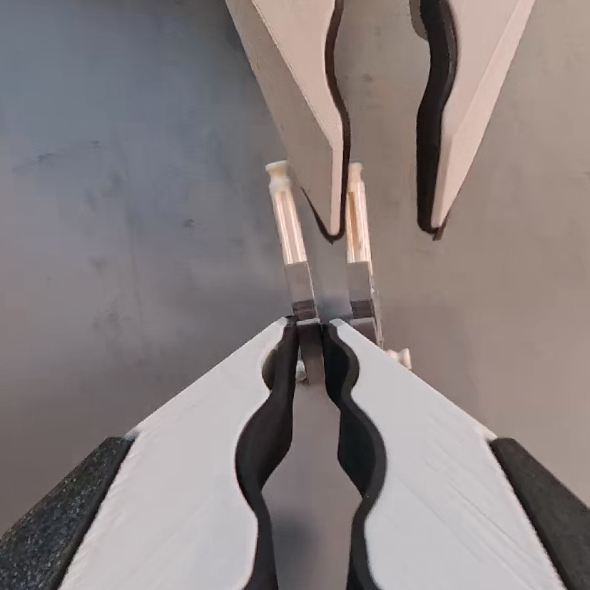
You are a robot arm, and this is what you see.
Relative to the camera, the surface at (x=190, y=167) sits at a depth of 7.8 inches.
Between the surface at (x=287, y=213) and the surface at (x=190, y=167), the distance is 2.4 inches.
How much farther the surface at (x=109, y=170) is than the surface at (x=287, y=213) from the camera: 1.9 inches.
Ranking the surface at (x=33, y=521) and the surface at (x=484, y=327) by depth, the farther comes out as the surface at (x=484, y=327).
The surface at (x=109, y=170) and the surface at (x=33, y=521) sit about 5.6 inches from each other.
